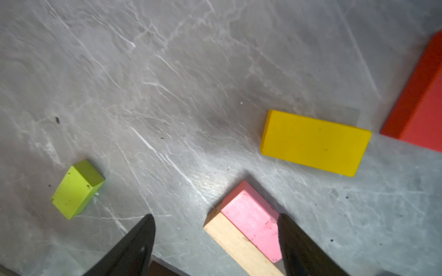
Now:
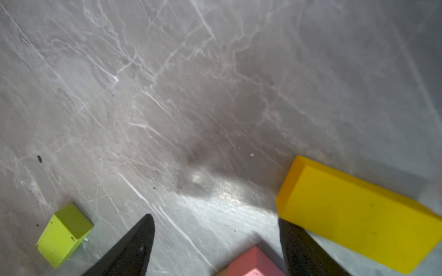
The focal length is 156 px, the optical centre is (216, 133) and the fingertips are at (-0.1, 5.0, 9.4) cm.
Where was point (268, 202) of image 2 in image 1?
[253, 142]
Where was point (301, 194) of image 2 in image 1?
[274, 132]
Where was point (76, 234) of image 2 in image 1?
[91, 183]
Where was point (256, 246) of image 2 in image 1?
[244, 180]
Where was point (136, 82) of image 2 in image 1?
[150, 47]
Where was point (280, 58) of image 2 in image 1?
[262, 26]
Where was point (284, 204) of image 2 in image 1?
[263, 142]
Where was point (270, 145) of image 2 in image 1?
[255, 94]
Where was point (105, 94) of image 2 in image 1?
[123, 58]
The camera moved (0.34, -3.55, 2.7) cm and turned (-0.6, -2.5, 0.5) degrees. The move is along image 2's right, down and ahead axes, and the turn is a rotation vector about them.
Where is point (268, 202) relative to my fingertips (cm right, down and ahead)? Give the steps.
Match in image 1: (253, 142)
Lens distortion: small
With the camera's turn undone = (253, 142) rotated by (0.6, 2.5, -0.5) degrees = (260, 140)
Disparity in y = 140 - 202 = -62 px
Pixels from centre = 140 - 133 = 7 px
Depth = (focal length · move down - pixels from centre · move ahead) / disparity = (156 · (-3.55) - 7 · 2.7) / (-62) = (-553.8 - 18.9) / (-62) = -572.7 / (-62) = 9.2 cm
Right of the camera ≈ 3.1 cm
Down from the camera ≈ 3.9 cm
From the fingertips = (right, down, depth) - fingertips = (3.1, 3.9, 9.2) - (-0.1, 5.0, 9.4) = (3.2, -1.1, -0.2) cm
Would closing now pinch that exact spot? maybe
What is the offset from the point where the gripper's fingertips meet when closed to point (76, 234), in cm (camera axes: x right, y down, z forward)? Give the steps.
Match in image 1: (91, 183)
Lens distortion: small
With the camera's turn undone = (91, 183) rotated by (0.6, 2.5, -0.5) degrees = (103, 181)
Disparity in y = 181 - 234 = -53 px
Pixels from centre = 181 - 133 = 48 px
Depth = (focal length · move down - pixels from centre · move ahead) / disparity = (156 · (-3.55) - 48 · 2.7) / (-53) = (-553.8 - 129.6) / (-53) = -683.4 / (-53) = 12.9 cm
Right of the camera ≈ -11.6 cm
Down from the camera ≈ 7.9 cm
From the fingertips = (right, down, depth) - fingertips = (-11.6, 7.9, 12.9) - (-0.1, 5.0, 9.4) = (-11.5, 2.9, 3.5) cm
Would closing now pinch that exact spot? no
